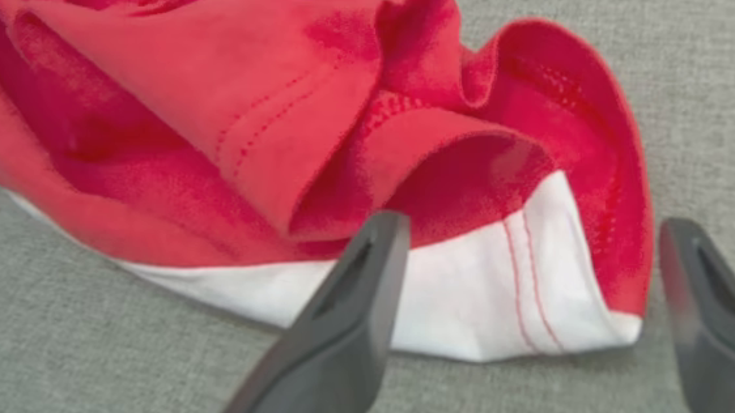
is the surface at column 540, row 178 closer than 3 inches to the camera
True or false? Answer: False.
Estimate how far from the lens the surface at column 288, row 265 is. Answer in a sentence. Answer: The range from the camera to the surface at column 288, row 265 is 5.4 inches.
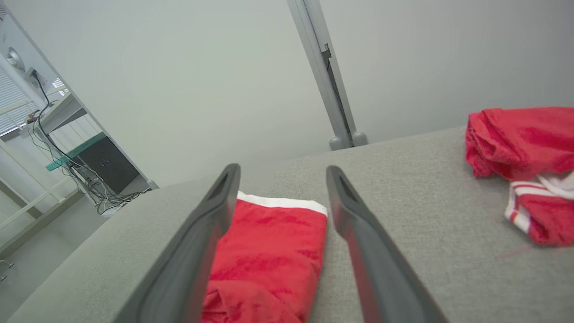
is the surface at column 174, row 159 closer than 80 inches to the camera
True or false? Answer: True.
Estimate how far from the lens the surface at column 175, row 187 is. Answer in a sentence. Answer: The range from the camera to the surface at column 175, row 187 is 22.8 inches.
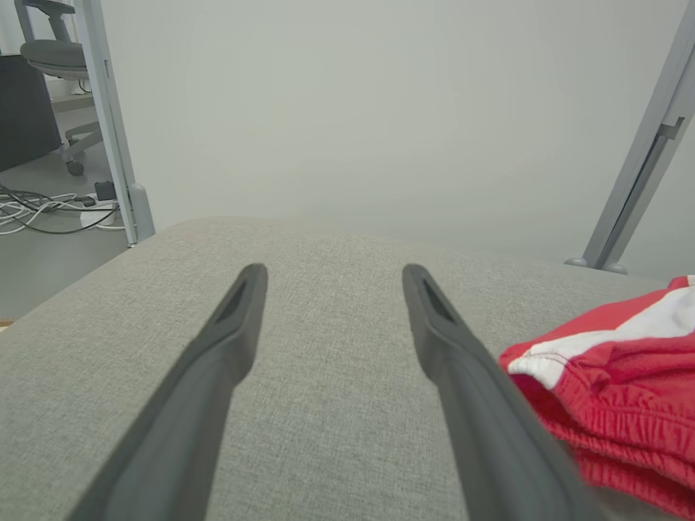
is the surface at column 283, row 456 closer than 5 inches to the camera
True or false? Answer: False.
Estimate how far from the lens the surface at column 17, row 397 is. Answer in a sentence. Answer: The range from the camera to the surface at column 17, row 397 is 8.4 inches.
